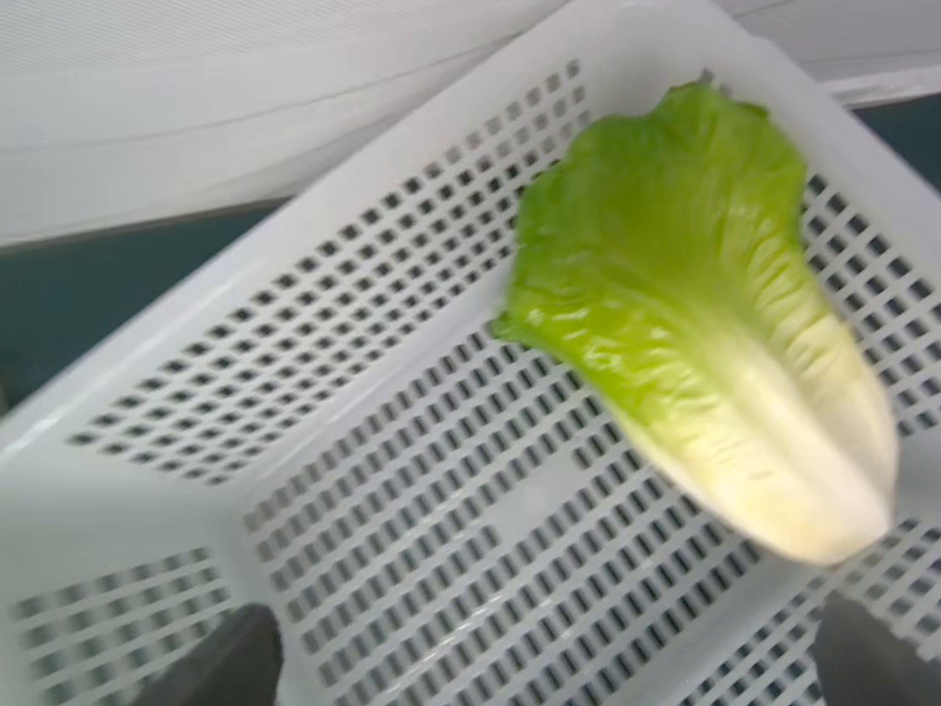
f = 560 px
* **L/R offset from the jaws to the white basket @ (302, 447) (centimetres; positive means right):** -12.6
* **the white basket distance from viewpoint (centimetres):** 29.5
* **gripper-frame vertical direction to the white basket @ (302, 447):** down
